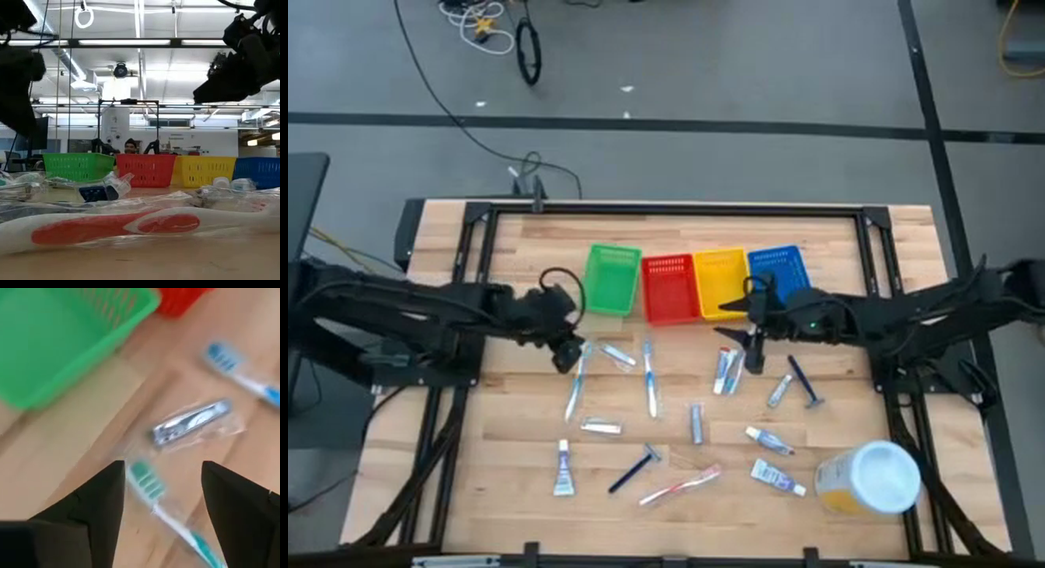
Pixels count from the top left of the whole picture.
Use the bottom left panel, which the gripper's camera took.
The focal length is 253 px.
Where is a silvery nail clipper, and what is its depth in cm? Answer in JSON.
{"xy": [190, 422], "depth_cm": 20.6}
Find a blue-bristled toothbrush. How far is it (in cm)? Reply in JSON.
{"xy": [273, 393], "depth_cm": 22.5}
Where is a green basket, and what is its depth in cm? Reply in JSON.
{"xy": [39, 342], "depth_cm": 19.0}
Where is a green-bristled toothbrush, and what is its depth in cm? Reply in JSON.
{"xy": [146, 481], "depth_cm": 19.0}
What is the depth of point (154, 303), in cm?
16.8
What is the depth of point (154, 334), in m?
0.217
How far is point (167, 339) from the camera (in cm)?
21.9
